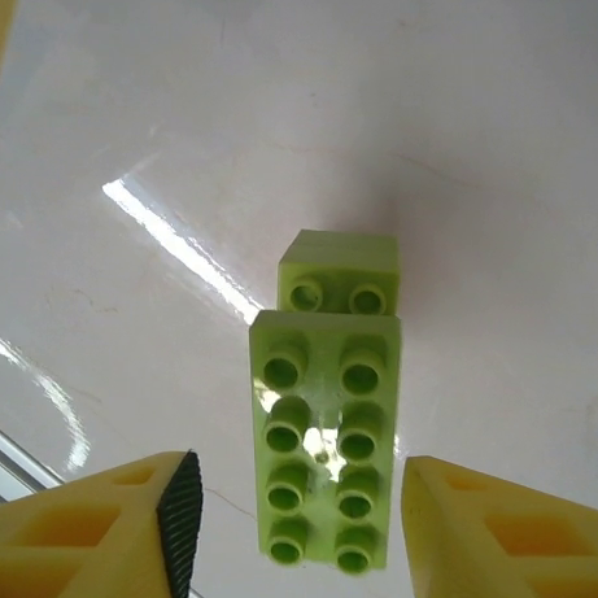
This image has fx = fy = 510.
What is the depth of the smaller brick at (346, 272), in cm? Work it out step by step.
Actual span ≈ 3.2 cm
Opposite edges: (278, 269), (398, 275)
Span in pixels = √((398 − 278)² + (275 − 269)²) = 120 px
Distance = focal length × actual span / span in pixels = 510 × 3.2 / 120 = 13.6 cm
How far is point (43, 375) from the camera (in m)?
0.260
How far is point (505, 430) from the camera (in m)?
0.224
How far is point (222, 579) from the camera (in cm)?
29.0
